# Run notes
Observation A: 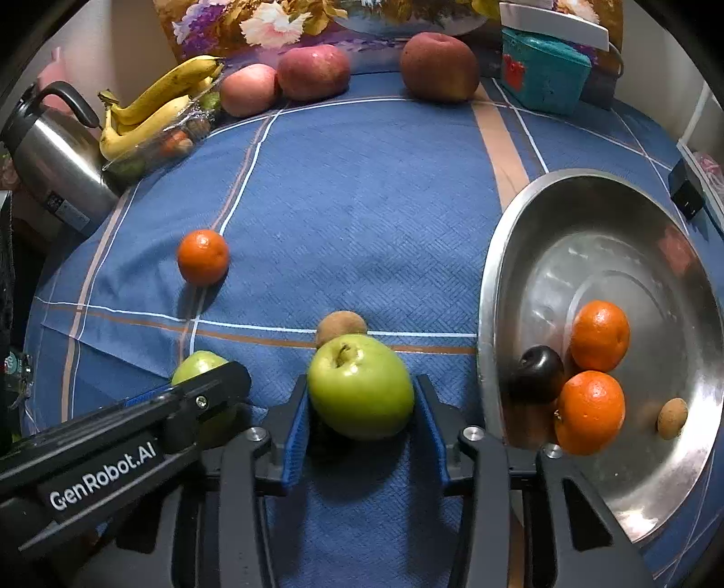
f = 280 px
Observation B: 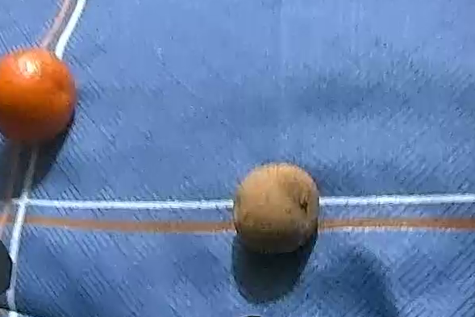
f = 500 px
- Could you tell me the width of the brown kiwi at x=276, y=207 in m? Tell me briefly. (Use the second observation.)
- 0.024 m wide.
